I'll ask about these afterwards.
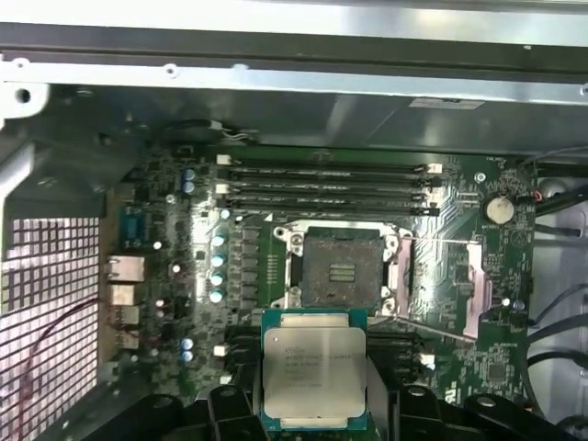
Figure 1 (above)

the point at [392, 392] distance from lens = 0.113 meters.
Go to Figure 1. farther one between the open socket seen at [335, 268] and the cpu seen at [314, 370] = The open socket.
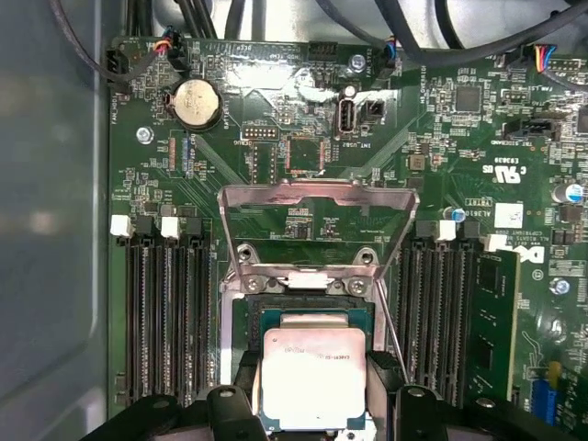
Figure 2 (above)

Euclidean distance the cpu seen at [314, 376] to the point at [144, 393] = 0.083 meters.
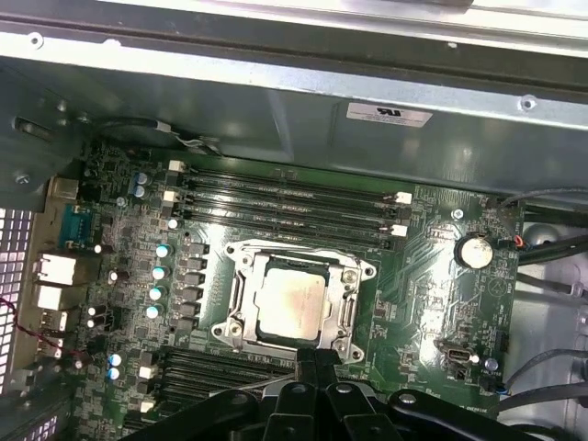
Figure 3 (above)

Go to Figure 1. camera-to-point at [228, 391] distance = 0.111 meters.
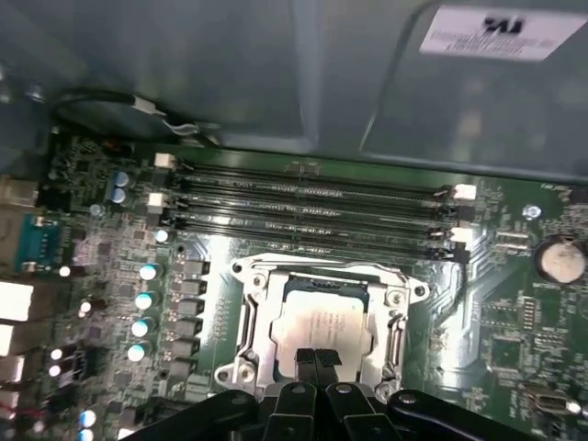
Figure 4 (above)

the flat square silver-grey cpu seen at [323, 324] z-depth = 0.182 meters.
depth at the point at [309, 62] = 0.108 meters.
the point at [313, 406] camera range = 0.102 meters.
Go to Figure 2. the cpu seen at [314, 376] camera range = 0.154 meters.
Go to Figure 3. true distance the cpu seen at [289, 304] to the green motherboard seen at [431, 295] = 0.096 meters.
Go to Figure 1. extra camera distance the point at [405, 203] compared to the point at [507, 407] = 0.167 meters.
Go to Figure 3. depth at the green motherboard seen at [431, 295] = 0.245 meters.
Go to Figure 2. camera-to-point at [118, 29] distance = 0.170 meters.
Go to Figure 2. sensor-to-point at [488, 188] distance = 0.172 meters.
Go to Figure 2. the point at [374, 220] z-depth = 0.171 meters.
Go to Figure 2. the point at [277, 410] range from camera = 0.154 meters.
